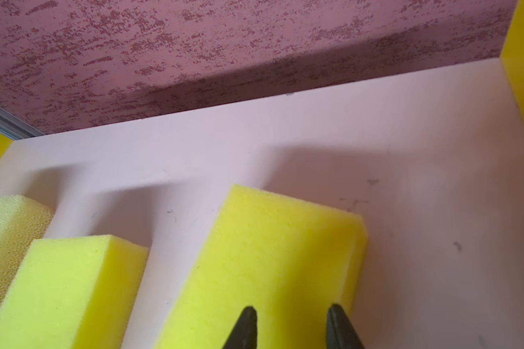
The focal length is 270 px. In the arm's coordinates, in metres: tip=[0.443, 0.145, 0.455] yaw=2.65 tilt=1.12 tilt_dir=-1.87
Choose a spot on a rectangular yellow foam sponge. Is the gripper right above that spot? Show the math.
Rectangular yellow foam sponge: pixel (280, 257)
Spot straight below the gripper: (292, 325)
Error right in the image ≈ -0.005 m
Error up in the image ≈ 0.024 m
Image right, in the arm's axes = (cos(yaw), sin(yaw)) = (cos(2.65), sin(2.65)) = (-0.882, 0.472)
Image up, in the arm's axes = (-sin(yaw), cos(yaw)) = (-0.472, -0.882)
Move = error right · image right + error up · image up = -0.005 · (-0.882, 0.472) + 0.024 · (-0.472, -0.882) = (-0.007, -0.024) m
Target = tip + move = (0.443, 0.145) + (-0.007, -0.024) = (0.436, 0.121) m
Distance to move = √((-0.007)² + (-0.024)²) = 0.025 m
Lined up (within 0.02 m)? 0.025 ≥ 0.02, so no
